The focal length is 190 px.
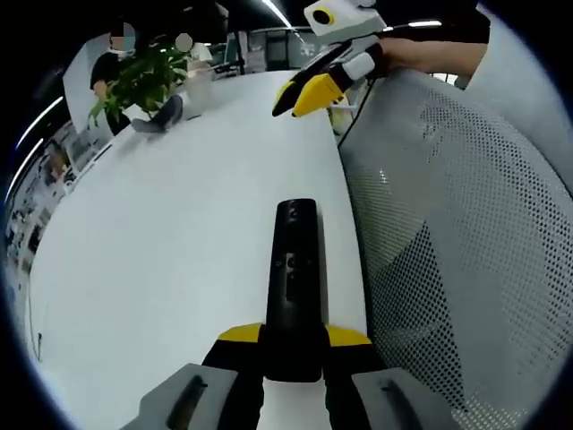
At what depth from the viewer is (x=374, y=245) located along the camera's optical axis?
0.180 metres

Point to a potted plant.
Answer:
[143,76]

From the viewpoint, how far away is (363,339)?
8.2cm

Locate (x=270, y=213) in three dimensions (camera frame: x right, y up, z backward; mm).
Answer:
(-26, 18, -188)

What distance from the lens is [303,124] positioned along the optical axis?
12.62 inches

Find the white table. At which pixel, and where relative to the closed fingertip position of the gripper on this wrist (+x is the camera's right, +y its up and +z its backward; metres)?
(161, 260), offset (-0.136, 0.021, -0.033)

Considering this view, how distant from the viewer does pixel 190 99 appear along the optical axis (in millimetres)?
389

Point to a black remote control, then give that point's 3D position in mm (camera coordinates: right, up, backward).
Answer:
(295, 287), at (0, -36, -119)

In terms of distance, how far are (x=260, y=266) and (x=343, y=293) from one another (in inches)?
2.81

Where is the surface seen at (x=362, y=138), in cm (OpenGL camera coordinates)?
(8.8, 12.5, -22.1)

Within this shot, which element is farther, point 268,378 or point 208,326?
point 208,326

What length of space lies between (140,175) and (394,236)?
0.423 metres

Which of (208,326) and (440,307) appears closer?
(440,307)

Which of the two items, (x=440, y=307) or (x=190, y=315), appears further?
(x=190, y=315)

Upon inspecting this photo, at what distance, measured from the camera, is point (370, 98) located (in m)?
0.203

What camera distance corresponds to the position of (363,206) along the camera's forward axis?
0.666 ft

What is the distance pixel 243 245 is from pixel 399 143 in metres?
0.192

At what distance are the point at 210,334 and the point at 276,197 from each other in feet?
0.488

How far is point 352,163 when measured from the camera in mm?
235

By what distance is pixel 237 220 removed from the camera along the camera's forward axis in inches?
7.25
